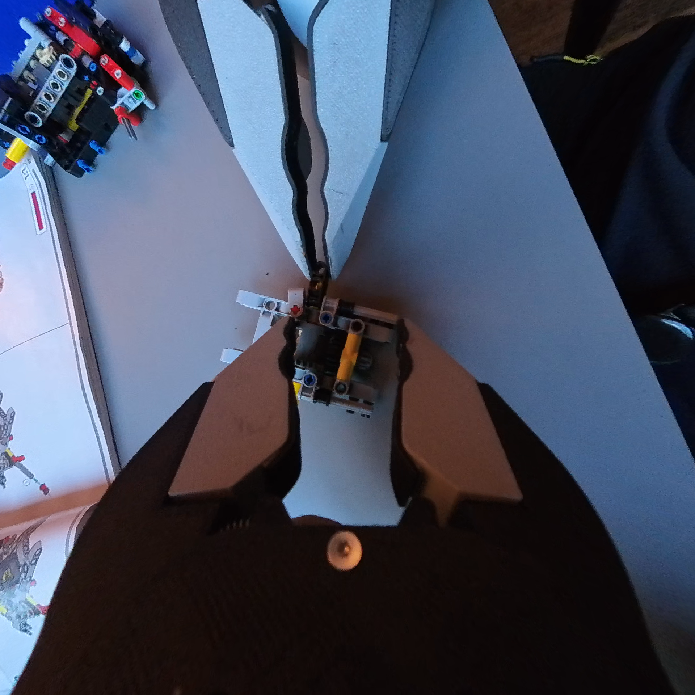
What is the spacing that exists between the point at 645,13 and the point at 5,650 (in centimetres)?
154.5

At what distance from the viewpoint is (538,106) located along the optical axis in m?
0.249

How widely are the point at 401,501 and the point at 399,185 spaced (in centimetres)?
16.2

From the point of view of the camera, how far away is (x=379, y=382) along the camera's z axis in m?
0.164

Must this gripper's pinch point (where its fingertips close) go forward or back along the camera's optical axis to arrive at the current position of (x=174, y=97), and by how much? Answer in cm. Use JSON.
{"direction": "forward", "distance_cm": 5.0}

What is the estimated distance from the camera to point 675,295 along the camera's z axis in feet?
0.491

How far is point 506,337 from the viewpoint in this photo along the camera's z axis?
153 mm

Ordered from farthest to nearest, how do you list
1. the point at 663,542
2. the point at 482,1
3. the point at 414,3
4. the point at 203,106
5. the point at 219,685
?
the point at 203,106
the point at 482,1
the point at 663,542
the point at 414,3
the point at 219,685

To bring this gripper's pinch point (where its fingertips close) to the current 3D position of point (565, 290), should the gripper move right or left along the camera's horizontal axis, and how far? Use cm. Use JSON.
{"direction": "right", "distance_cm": 11.1}

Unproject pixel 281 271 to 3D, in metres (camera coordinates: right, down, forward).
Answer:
(-0.041, -0.047, 0.180)

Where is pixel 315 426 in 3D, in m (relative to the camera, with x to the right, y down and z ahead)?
(-0.019, 0.046, 0.170)

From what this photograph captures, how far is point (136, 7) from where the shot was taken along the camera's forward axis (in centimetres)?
21.3

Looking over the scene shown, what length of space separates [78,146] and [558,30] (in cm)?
121.3

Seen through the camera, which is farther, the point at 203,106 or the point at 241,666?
the point at 203,106

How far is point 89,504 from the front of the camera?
0.177m

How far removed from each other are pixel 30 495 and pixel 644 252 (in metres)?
0.412

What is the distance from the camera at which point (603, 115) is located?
210mm

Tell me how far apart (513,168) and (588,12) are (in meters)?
0.339

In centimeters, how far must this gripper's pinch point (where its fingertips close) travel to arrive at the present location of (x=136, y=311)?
15.1

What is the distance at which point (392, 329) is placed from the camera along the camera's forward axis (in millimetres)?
151

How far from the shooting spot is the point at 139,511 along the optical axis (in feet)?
0.194

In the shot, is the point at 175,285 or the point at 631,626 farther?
the point at 175,285

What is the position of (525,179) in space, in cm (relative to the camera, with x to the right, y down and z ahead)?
(9.5, -8.9, 15.5)

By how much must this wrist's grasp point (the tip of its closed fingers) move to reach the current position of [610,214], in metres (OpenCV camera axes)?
(0.155, -0.063, 0.019)

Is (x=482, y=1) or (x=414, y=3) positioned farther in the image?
(x=482, y=1)

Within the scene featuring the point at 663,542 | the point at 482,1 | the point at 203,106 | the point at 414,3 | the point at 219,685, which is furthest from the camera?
the point at 203,106

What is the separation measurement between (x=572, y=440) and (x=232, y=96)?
210 mm
